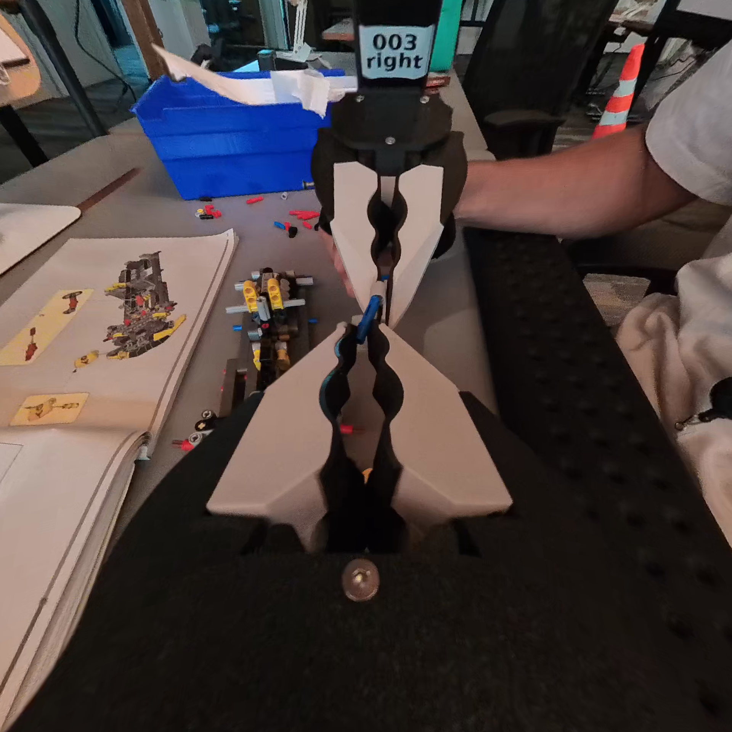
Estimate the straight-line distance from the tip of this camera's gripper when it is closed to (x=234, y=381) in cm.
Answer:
12.3

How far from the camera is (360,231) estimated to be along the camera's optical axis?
0.162m

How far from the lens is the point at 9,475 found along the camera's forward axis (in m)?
0.177

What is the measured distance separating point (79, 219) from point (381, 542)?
20.53 inches

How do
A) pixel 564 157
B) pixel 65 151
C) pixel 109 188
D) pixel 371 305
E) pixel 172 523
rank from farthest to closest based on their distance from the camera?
pixel 65 151, pixel 109 188, pixel 564 157, pixel 371 305, pixel 172 523

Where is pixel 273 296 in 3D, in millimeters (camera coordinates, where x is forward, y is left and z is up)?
(218, 65, 49)

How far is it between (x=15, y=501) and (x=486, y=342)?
324 millimetres

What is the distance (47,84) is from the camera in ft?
10.762

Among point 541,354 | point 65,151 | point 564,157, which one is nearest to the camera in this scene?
point 541,354

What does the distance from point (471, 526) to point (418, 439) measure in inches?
0.95

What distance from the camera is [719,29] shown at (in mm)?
439

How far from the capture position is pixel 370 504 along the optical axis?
18.2 cm

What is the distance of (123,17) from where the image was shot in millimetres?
3771

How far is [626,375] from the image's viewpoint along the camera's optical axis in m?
0.219

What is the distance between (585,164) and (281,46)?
22.290ft

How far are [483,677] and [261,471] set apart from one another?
0.175ft

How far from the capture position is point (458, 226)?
39.5cm

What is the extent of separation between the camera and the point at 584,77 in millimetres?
3366

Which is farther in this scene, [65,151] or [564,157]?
[65,151]

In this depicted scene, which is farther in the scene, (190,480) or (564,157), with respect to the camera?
(564,157)

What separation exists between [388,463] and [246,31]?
710.7 centimetres

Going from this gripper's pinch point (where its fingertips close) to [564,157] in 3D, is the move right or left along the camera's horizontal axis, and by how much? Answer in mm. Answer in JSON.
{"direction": "right", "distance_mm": 203}

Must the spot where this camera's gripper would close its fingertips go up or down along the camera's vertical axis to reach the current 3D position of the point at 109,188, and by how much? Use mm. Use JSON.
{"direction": "up", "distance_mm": 245}

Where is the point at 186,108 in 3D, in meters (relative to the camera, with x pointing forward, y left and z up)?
(0.347, 0.203, 0.291)

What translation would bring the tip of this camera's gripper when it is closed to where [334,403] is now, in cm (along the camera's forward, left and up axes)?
(-5.5, 1.0, -2.6)

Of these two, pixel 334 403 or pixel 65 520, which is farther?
pixel 65 520

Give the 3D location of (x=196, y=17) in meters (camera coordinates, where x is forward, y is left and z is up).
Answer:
(3.773, 2.082, 4.279)
